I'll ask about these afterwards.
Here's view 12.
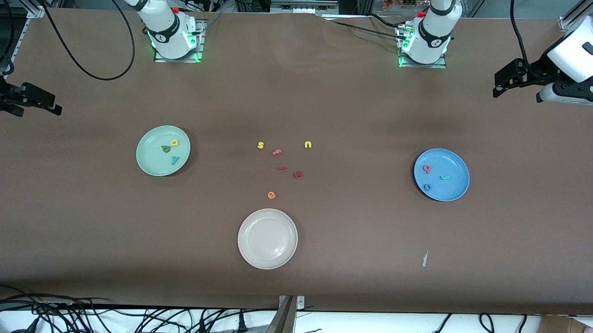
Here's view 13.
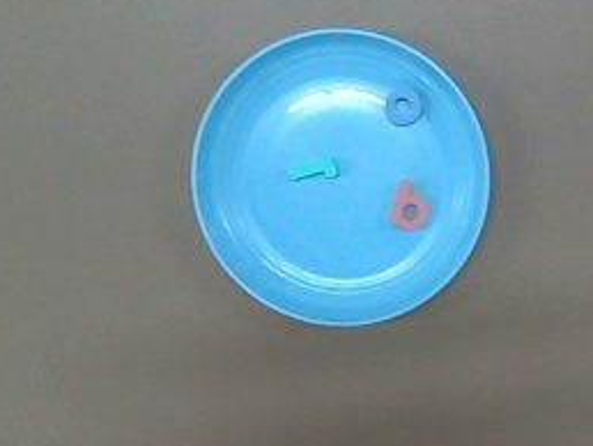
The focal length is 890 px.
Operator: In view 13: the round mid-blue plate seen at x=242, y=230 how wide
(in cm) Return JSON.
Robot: {"estimate_cm": 19.9}
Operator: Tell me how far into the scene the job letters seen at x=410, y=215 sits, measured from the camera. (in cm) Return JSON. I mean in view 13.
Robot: {"estimate_cm": 61.4}
